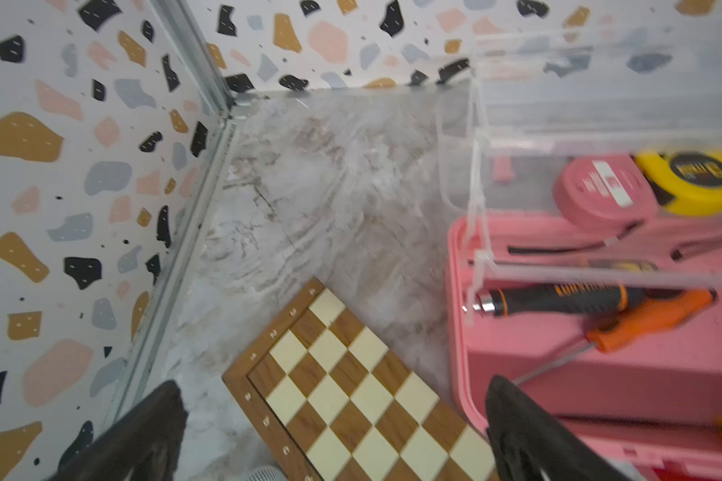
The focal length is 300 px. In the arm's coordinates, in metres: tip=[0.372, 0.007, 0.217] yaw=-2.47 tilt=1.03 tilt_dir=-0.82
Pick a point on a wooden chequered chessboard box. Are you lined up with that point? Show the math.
Wooden chequered chessboard box: at (356, 398)
Spot straight below the gripper: (361, 411)
Error right in the picture: about -0.005 m
Error up in the picture: about 0.009 m
Picture right, in the arm's axes = (cos(yaw), sin(yaw)) = (cos(-2.47), sin(-2.47)) = (-0.783, -0.622)
Picture up, in the arm's axes = (-sin(yaw), cos(yaw)) = (0.622, -0.783)
Move = error right * picture right + error up * picture up = -0.005 * (-0.783, -0.622) + 0.009 * (0.622, -0.783) = (0.010, -0.004) m
Goal = tip + move = (0.372, 0.007) + (0.010, -0.004) = (0.382, 0.003) m
Length of the move = sqrt(0.010^2 + (-0.004)^2) = 0.011 m
Lined up (within 0.02 m)? 0.011 < 0.02, so yes
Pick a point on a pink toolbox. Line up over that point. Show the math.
Pink toolbox: at (608, 376)
Spot straight below the gripper: (361, 411)
Error right in the picture: about 0.209 m
Error up in the picture: about 0.025 m
Picture right, in the arm's axes = (cos(yaw), sin(yaw)) = (cos(-2.47), sin(-2.47)) = (-0.783, -0.622)
Picture up, in the arm's axes = (-sin(yaw), cos(yaw)) = (0.622, -0.783)
Move = error right * picture right + error up * picture up = 0.209 * (-0.783, -0.622) + 0.025 * (0.622, -0.783) = (-0.148, -0.150) m
Goal = tip + move = (0.372, 0.007) + (-0.148, -0.150) = (0.224, -0.143) m
Length of the move = sqrt((-0.148)^2 + (-0.150)^2) = 0.211 m
Lined up already (within 0.02 m)? 0.211 >= 0.02, so no
